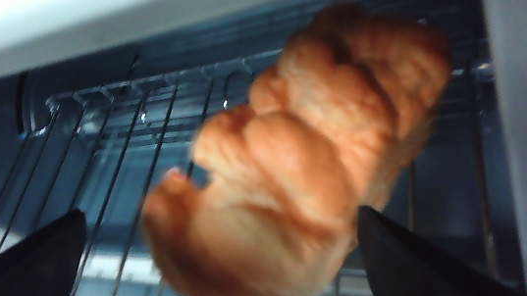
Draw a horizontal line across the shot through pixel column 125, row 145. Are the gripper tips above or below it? In the shot, the gripper tips are below pixel column 125, row 145.
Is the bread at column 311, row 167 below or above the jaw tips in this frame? In the frame, the bread at column 311, row 167 is above the jaw tips.
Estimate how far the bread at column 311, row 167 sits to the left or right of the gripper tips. I'd say 2.2 cm to the right.
